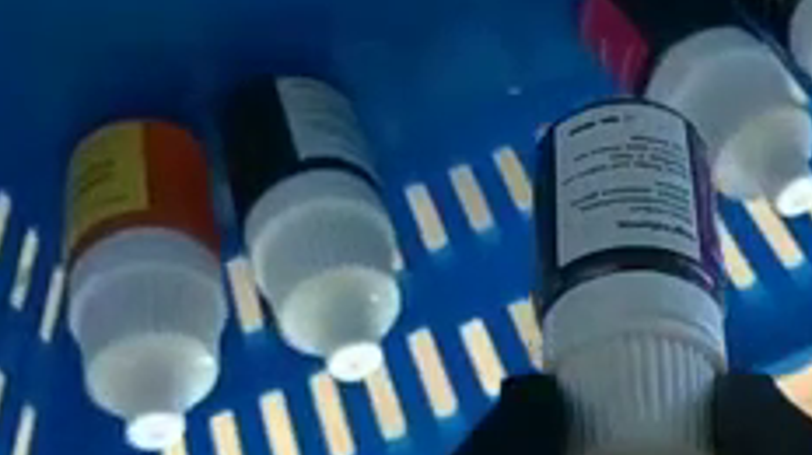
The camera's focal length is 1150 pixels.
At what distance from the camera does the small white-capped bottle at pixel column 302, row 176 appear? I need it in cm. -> 13.6
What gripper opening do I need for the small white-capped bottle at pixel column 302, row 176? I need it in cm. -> 1.6
